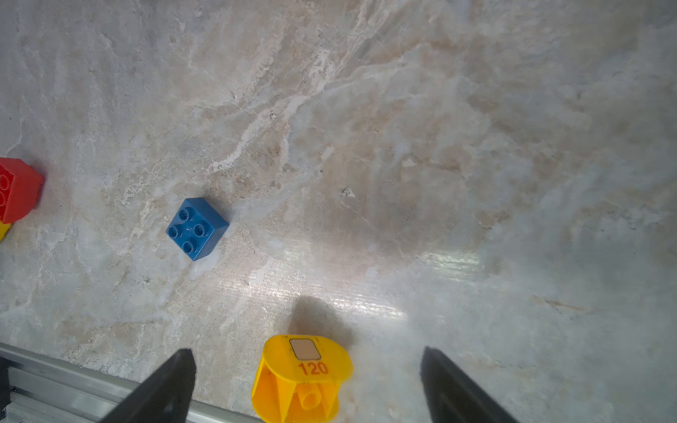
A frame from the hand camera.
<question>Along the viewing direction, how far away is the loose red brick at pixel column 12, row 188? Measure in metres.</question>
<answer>0.193</answer>
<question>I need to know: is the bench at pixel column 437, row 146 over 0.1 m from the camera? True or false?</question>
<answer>True.</answer>
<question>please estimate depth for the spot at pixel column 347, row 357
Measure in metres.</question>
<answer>0.179</answer>
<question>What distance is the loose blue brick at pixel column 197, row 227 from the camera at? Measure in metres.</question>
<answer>0.175</answer>
